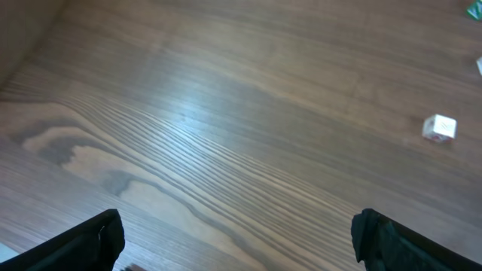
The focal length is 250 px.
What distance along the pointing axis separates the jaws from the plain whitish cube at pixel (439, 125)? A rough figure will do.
27 cm.
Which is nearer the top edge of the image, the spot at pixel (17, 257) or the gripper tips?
The gripper tips.
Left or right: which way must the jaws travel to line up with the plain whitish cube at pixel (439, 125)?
Right.
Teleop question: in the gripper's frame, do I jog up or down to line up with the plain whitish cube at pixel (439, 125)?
Down.
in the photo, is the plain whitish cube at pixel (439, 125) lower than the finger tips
No.
